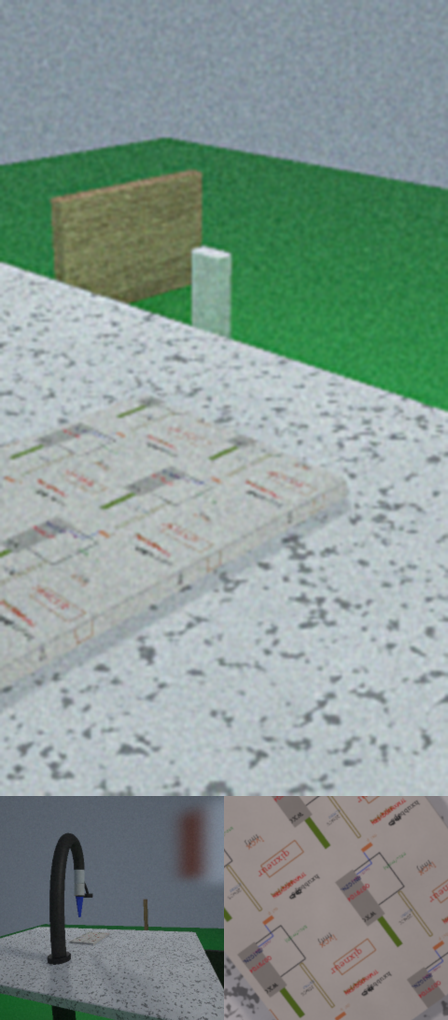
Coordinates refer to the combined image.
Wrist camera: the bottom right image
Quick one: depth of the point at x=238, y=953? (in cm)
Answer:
22.0 cm
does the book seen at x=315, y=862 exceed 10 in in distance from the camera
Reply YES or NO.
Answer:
NO
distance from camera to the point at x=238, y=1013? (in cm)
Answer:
23.3 cm
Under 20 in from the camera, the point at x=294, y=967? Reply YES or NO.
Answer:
YES
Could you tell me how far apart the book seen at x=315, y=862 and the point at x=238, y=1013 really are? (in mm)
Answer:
102 mm
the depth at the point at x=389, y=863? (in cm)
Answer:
22.1 cm
